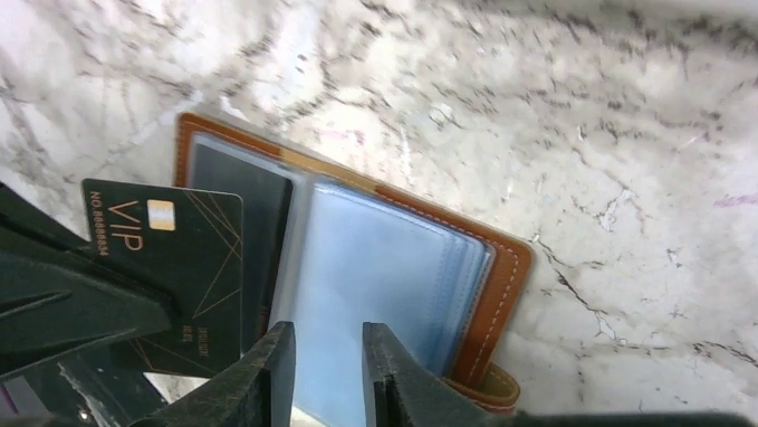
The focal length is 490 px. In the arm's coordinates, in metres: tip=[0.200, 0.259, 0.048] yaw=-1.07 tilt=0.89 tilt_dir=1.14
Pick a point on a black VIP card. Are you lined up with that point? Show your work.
Black VIP card: pixel (165, 231)
Going straight down, the gripper lands at: (377, 310)
Error right in the image ≈ -0.063 m
Error up in the image ≈ 0.028 m
Image right, in the arm's axes = (cos(yaw), sin(yaw)) = (cos(-1.07), sin(-1.07)) = (0.480, -0.877)
Image up, in the arm's axes = (-sin(yaw), cos(yaw)) = (0.877, 0.480)
Move = error right × image right + error up × image up = -0.063 × (0.480, -0.877) + 0.028 × (0.877, 0.480) = (-0.006, 0.069) m
New position = tip + move = (0.200, 0.259) + (-0.006, 0.069) = (0.194, 0.328) m
Length of the move = √((-0.006)² + 0.069²) = 0.069 m
Lined up (within 0.02 m)? 0.069 ≥ 0.02, so no
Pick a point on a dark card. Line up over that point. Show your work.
Dark card: pixel (241, 173)
Going straight down, the gripper lands at: (377, 310)
Error right in the image ≈ -0.063 m
Error up in the image ≈ 0.048 m
Image right, in the arm's axes = (cos(yaw), sin(yaw)) = (cos(-1.07), sin(-1.07)) = (0.480, -0.877)
Image up, in the arm's axes = (-sin(yaw), cos(yaw)) = (0.877, 0.480)
Move = error right × image right + error up × image up = -0.063 × (0.480, -0.877) + 0.048 × (0.877, 0.480) = (0.012, 0.078) m
New position = tip + move = (0.200, 0.259) + (0.012, 0.078) = (0.212, 0.337) m
Length of the move = √(0.012² + 0.078²) = 0.079 m
Lined up before the move (within 0.02 m)? 0.079 ≥ 0.02, so no
